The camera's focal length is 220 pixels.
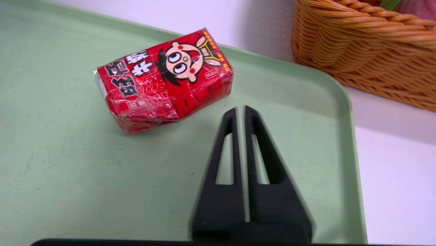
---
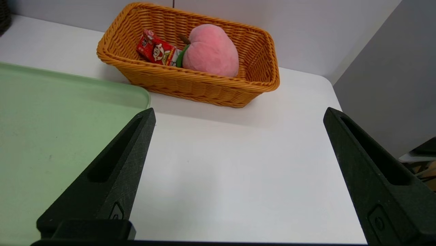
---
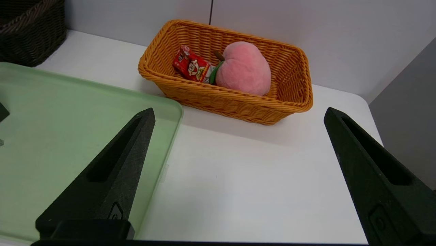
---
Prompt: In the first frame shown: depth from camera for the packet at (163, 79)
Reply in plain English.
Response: Somewhere near 15.7 centimeters.

